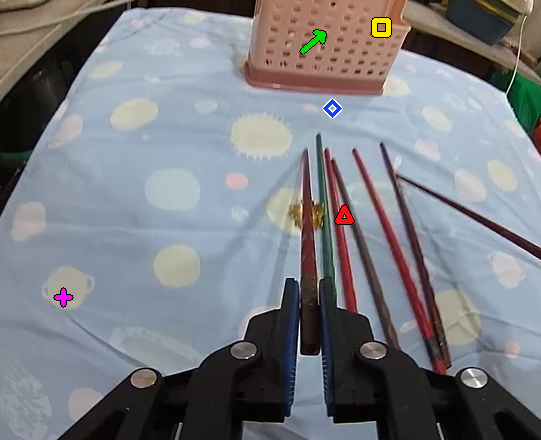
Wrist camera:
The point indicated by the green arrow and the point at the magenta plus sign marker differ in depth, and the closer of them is the point at the magenta plus sign marker.
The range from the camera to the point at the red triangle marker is 28.0 cm.
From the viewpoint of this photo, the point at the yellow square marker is 31.3 cm away.
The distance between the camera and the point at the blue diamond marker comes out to 36.3 cm.
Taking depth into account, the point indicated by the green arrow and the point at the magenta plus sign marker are 35.4 cm apart.
